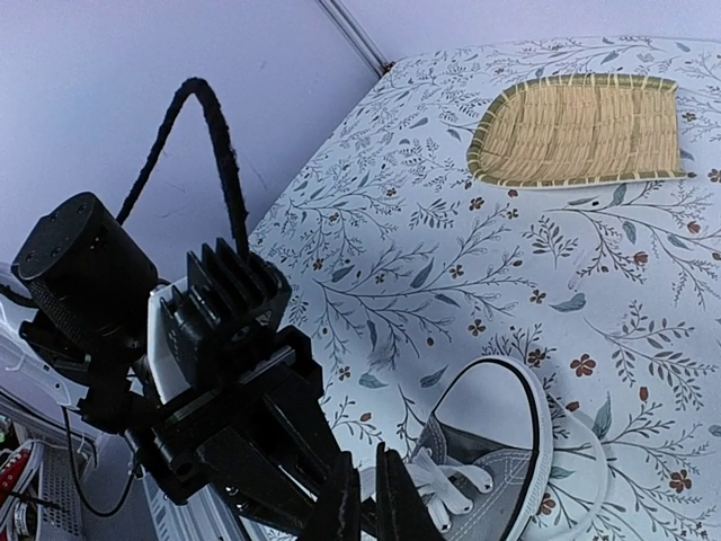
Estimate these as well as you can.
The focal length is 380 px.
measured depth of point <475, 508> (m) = 0.180
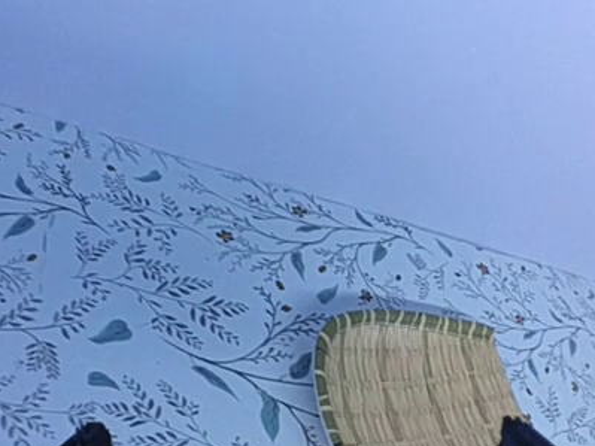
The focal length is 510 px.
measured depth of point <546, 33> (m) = 0.398
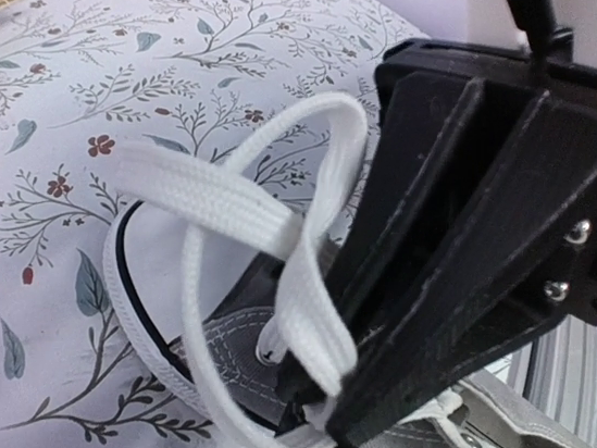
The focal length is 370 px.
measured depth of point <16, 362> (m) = 0.112
